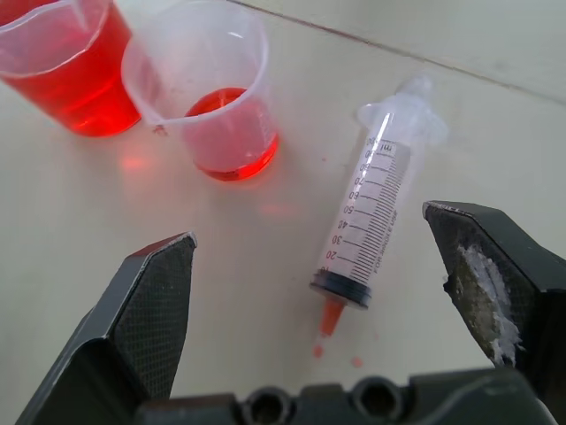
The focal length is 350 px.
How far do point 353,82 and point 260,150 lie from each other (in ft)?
0.29

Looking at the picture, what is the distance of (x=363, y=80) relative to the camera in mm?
241

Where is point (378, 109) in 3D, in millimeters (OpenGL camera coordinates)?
(66, 67, -229)

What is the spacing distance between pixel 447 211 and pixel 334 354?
0.417 ft

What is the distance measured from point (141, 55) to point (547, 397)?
20.8 centimetres

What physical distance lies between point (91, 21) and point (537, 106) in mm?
284

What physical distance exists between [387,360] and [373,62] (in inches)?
7.67

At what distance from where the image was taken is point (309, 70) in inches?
9.72

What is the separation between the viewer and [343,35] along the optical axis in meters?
0.26

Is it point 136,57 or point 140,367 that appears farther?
point 136,57

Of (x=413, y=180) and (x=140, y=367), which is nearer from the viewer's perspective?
(x=140, y=367)

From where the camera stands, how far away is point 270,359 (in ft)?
0.62

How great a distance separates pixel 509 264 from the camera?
6.3cm

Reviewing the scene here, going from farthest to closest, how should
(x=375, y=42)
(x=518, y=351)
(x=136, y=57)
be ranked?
(x=375, y=42), (x=136, y=57), (x=518, y=351)

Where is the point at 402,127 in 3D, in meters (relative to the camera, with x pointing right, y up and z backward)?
(0.079, 0.054, -0.223)

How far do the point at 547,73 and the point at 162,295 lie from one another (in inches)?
11.55

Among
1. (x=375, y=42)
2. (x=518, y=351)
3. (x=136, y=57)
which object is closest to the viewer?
(x=518, y=351)

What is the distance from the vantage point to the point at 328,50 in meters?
0.25

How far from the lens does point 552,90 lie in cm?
23.8

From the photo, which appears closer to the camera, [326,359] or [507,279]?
[507,279]

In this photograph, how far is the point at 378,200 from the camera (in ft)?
0.67

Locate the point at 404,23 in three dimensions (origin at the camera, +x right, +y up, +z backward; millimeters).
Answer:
(94, 140, -259)

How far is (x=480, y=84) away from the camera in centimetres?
23.8
